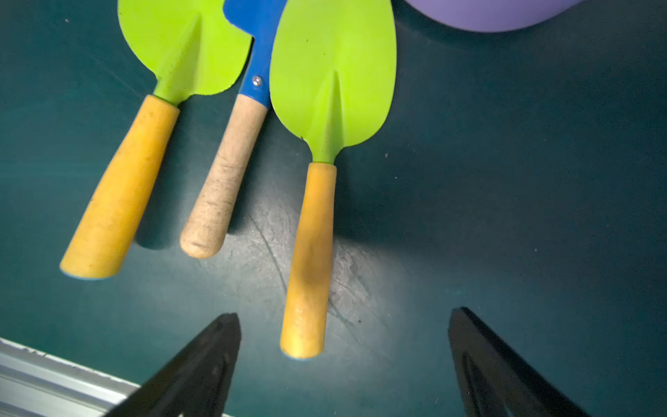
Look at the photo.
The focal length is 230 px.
In the gripper's frame, the green shovel at x=327, y=145 sits relative to its pointing line, up or down, at 52 mm up.
From where the picture was taken, the green shovel at x=327, y=145 is about 141 mm away.
Lining my fingers up with the green shovel at x=327, y=145 takes a sideways move of 9 mm left.
